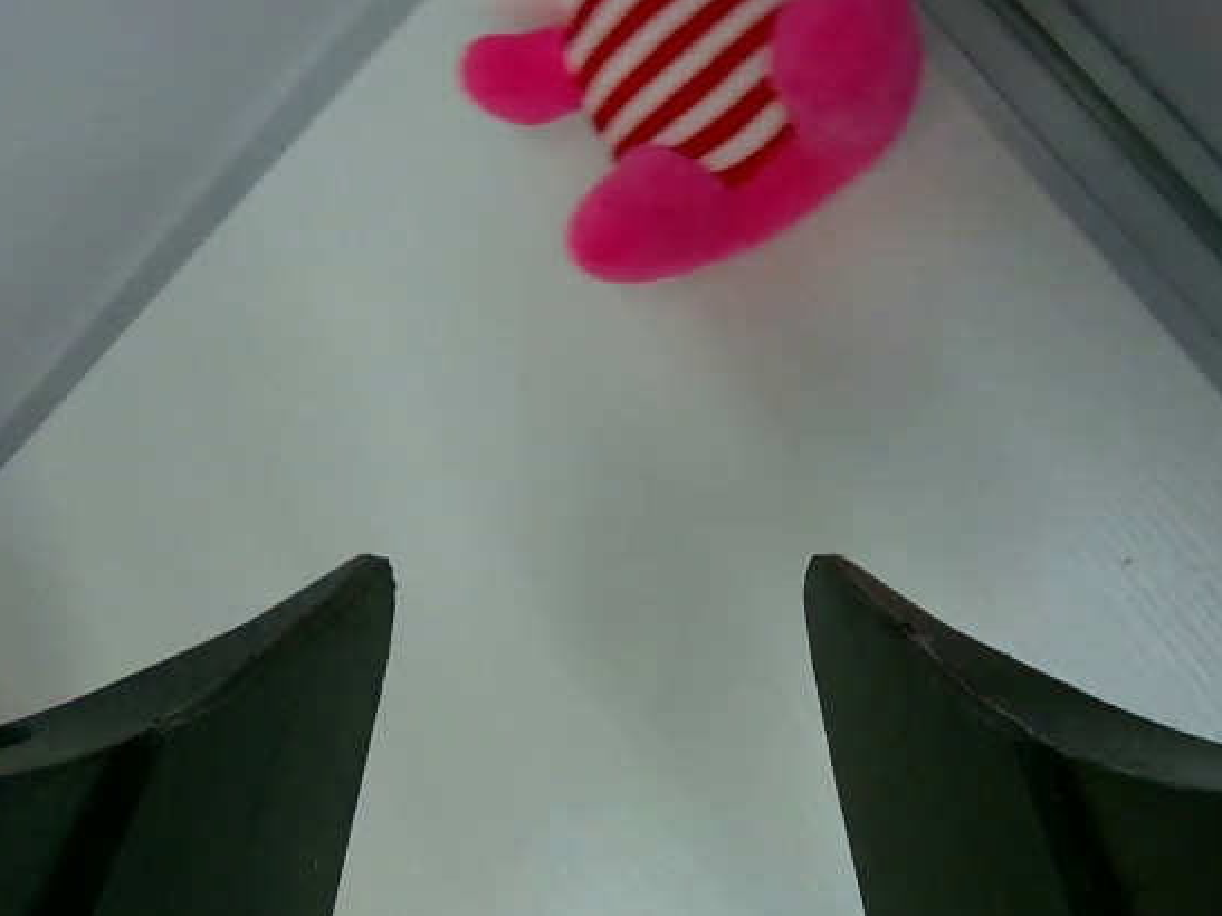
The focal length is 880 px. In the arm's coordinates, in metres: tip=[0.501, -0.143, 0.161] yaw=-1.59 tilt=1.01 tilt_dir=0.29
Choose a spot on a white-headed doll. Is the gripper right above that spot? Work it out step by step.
White-headed doll: pixel (700, 90)
Where the gripper would land: (800, 543)
Error right in the image ≈ -0.009 m
Error up in the image ≈ 0.120 m
Image right, in the arm's axes = (cos(yaw), sin(yaw)) = (cos(-1.59), sin(-1.59)) = (-0.019, -1.000)
Image up, in the arm's axes = (-sin(yaw), cos(yaw)) = (1.000, -0.019)
Move = error right · image right + error up · image up = -0.009 · (-0.019, -1.000) + 0.120 · (1.000, -0.019) = (0.120, 0.007) m
New position = tip + move = (0.501, -0.143) + (0.120, 0.007) = (0.621, -0.136) m
Distance to move = √(0.120² + 0.007²) = 0.120 m
Lined up (within 0.02 m)? 0.120 ≥ 0.02, so no
